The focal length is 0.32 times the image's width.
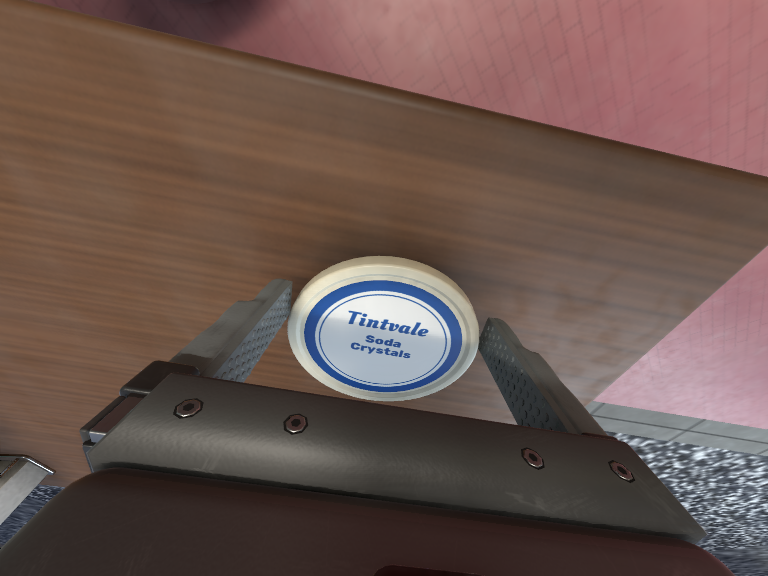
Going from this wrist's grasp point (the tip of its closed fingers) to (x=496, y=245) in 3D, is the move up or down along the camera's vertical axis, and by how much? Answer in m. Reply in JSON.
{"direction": "up", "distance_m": 0.039}

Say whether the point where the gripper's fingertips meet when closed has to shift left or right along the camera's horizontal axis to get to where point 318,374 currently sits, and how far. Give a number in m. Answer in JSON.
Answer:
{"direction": "left", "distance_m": 0.045}

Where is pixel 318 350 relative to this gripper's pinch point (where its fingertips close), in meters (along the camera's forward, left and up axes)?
(0.012, 0.042, -0.023)

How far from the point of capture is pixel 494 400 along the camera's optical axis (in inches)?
9.53

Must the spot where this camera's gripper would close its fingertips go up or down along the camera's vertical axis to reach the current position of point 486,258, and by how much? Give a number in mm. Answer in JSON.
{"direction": "up", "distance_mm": 32}

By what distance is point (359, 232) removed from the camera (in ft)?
0.509

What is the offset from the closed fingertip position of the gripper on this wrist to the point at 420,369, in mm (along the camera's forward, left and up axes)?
(17, -20, -36)

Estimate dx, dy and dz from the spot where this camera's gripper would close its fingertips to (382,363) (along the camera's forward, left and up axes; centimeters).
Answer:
(1.6, 0.4, -3.2)

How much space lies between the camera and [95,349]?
22.7 centimetres

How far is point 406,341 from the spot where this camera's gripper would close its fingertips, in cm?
1.9

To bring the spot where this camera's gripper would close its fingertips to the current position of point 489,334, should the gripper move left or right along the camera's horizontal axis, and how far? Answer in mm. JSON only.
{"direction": "right", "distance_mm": 53}

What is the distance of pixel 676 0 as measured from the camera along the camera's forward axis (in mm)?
598

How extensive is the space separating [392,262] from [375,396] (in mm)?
105

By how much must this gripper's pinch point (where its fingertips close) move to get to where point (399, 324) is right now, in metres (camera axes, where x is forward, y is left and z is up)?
(-0.004, -0.005, -0.005)

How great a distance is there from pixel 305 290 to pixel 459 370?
103 millimetres

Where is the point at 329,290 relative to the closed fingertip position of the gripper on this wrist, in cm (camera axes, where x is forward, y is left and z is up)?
(-1.4, 3.1, 1.4)

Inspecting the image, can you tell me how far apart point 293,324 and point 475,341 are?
0.101 m

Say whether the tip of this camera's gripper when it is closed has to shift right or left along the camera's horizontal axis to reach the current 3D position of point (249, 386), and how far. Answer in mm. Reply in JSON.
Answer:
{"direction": "left", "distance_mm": 33}

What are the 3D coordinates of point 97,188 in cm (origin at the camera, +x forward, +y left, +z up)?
(14.8, 15.6, 5.4)

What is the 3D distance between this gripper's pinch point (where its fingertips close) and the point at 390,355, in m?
0.028
